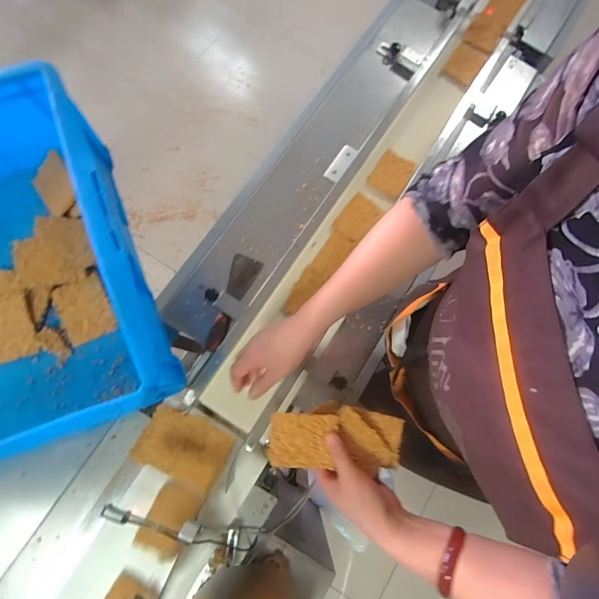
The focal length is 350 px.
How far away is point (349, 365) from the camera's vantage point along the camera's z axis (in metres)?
0.623

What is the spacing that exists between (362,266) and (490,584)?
35.1 cm

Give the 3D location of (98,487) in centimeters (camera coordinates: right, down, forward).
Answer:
(-31.3, 29.4, 58.0)

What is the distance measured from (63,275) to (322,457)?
429 millimetres

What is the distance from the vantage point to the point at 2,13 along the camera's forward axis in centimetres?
143.7

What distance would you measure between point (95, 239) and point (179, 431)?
33.2 centimetres

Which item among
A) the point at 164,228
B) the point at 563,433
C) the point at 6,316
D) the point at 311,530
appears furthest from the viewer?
the point at 164,228

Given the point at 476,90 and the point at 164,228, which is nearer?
the point at 476,90

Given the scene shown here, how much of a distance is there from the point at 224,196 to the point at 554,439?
55.76 inches

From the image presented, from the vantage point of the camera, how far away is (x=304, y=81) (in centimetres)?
156.2

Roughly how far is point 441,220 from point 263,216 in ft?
1.200

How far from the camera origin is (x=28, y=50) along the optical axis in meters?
1.557

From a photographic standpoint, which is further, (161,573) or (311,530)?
(311,530)

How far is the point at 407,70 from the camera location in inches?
29.35

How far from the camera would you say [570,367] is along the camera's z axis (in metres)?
0.202

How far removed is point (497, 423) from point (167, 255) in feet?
4.327

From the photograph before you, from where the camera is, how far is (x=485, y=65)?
728mm

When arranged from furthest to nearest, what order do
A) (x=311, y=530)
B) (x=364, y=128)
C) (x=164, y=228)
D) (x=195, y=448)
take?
(x=164, y=228)
(x=311, y=530)
(x=364, y=128)
(x=195, y=448)

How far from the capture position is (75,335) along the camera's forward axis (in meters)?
0.518

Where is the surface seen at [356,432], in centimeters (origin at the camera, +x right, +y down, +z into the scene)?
(7.8, 17.9, 47.3)

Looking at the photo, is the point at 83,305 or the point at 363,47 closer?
the point at 83,305

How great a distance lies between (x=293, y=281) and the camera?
2.118 ft

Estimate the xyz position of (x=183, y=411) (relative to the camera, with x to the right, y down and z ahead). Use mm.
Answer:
(-182, 178, 579)
